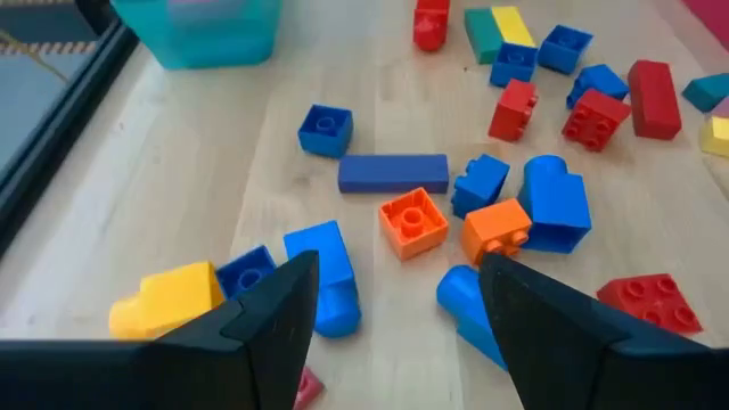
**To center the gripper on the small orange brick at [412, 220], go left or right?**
right

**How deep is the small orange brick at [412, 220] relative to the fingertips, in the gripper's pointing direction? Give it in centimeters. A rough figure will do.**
12 cm

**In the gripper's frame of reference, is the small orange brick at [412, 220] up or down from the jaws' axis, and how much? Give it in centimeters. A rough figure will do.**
3 cm down

